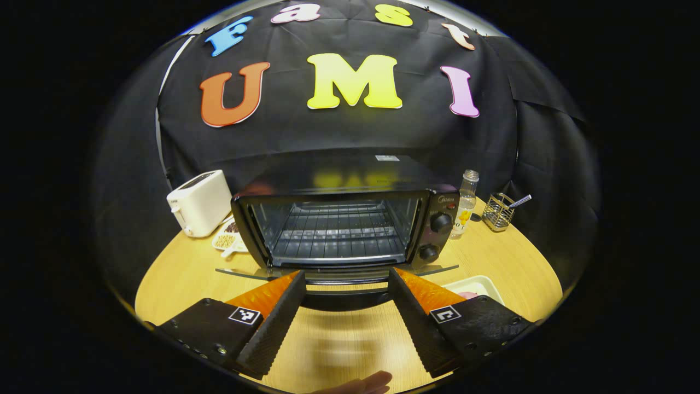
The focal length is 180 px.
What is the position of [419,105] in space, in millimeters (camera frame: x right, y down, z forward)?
(256, -383, 499)

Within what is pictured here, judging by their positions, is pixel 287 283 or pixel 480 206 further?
pixel 480 206

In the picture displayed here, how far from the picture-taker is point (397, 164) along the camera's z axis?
1.011ft

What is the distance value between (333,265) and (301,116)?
0.515 meters

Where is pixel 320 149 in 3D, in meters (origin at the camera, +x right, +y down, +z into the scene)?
(-0.093, -0.195, 0.560)

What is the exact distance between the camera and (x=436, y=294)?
8.9 cm

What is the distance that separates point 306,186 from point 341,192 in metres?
0.051

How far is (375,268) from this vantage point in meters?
0.286

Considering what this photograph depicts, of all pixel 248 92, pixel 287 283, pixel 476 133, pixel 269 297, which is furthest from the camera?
pixel 476 133

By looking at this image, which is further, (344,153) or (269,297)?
(344,153)

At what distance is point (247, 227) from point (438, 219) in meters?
0.279

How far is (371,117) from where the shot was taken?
0.523m

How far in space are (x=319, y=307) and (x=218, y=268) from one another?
317mm

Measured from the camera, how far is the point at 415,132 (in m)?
0.544

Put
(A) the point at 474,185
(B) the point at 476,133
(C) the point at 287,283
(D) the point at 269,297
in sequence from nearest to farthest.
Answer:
(D) the point at 269,297
(C) the point at 287,283
(A) the point at 474,185
(B) the point at 476,133

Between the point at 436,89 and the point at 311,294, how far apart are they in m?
0.746

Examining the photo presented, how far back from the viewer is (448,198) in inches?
8.30

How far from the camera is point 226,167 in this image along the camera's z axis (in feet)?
1.763

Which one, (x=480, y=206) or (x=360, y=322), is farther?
(x=480, y=206)

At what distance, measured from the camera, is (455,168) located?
60.7cm

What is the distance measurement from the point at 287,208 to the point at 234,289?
246mm

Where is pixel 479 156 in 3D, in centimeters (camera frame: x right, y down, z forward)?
(57.0, -21.7, 57.3)

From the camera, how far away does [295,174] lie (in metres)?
0.276
